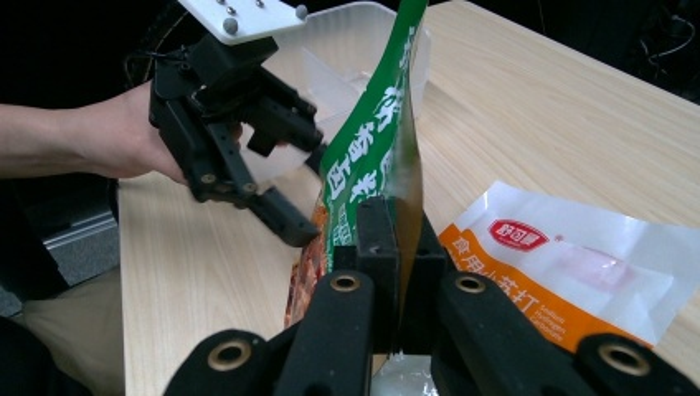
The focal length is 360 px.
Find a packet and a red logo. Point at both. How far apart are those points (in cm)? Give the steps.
Packet: at (593, 268), depth ≈ 20.5 cm
Red logo: at (514, 235), depth ≈ 25.7 cm
Gap across the image ≈ 2.6 cm
Depth gap = 25.7 − 20.5 = 5.2 cm
Straight-line distance = √(gap across the image² + depth gap²) = √(2.6² + 5.2²) = 5.8 cm
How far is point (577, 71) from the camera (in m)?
0.459
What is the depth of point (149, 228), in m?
0.337
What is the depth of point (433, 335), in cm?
7.7
